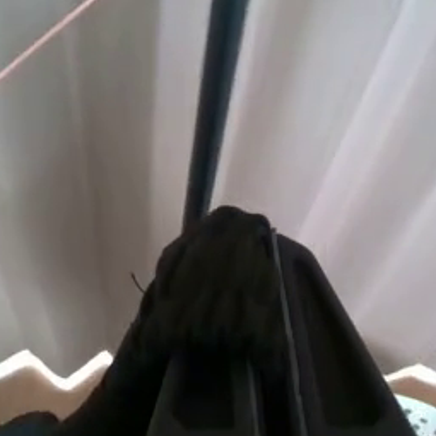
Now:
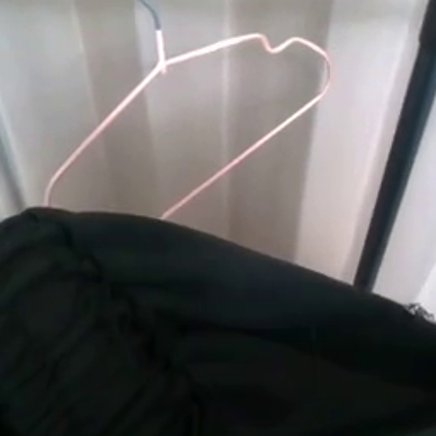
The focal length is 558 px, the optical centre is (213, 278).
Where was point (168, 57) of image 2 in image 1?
out of view
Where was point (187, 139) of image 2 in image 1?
[13, 41]
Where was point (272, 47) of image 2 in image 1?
out of view
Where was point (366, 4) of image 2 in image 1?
out of view
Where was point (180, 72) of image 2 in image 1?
out of view
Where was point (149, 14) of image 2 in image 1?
out of view
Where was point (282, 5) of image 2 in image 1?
out of view
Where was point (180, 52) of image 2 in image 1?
out of view
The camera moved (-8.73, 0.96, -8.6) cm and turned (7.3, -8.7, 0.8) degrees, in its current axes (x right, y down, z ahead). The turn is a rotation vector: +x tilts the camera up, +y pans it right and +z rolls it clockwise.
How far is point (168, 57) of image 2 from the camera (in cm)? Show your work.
In image 1: out of view, so can't triangulate
Estimated depth ≈ 63.6 cm
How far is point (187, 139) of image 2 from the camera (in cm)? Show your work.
In image 1: (13, 41)
Lens distortion: small
With the camera's turn undone = (13, 41) rotated by (-7.3, 8.7, -0.8) degrees = (108, 131)
Parallax in x = 108 - 187 = -79 px
Pixels from centre = 108 - 213 = -105 px
Depth = (focal length * move right - pixels from centre * move ahead) / parallax = (558 * (-8.73) - (-105) * (-8.6)) / (-79) = (-4871.34 - 903) / (-79) = -5774.34 / (-79) = 73.1 cm
